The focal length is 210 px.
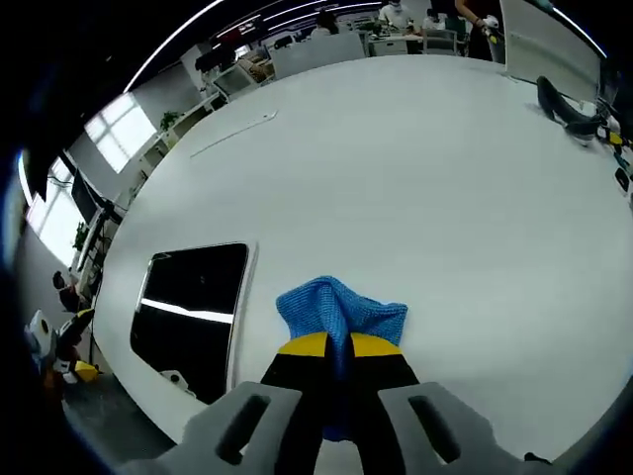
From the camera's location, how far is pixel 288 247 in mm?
181

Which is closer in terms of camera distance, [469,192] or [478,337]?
[478,337]

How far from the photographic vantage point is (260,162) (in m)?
0.286

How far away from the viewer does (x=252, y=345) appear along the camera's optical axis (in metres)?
0.139

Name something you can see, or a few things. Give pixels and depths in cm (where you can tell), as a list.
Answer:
- mirror (190,315)
- cloth (341,309): 11.3 cm

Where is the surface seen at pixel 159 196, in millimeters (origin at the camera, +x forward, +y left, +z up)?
(404, 444, 117)

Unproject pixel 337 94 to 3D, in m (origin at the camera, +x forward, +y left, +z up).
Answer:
(0.384, -0.021, 0.330)

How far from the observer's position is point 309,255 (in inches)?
6.74

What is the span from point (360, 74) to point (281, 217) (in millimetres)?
555

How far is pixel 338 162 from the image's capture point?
229 mm

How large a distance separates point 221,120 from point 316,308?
811 mm

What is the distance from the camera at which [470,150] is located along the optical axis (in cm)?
18.7

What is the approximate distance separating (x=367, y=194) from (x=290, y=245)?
0.086 metres

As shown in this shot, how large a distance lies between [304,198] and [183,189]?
318 millimetres

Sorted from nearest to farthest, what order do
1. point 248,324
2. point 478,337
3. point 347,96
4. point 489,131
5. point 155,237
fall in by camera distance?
point 478,337, point 248,324, point 489,131, point 155,237, point 347,96

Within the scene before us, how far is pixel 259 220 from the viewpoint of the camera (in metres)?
0.213

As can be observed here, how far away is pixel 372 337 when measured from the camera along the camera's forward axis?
100mm

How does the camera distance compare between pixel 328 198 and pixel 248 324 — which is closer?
pixel 248 324
